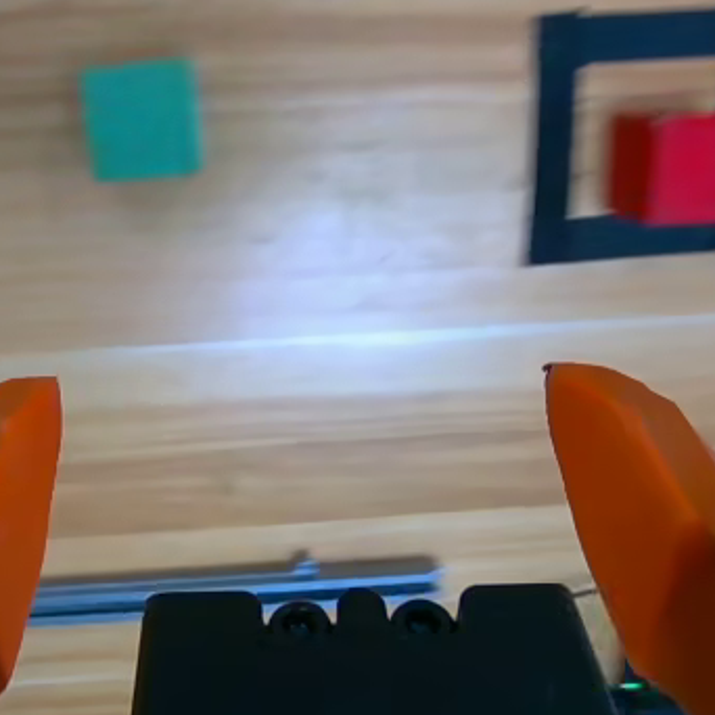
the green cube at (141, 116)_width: 1.7in
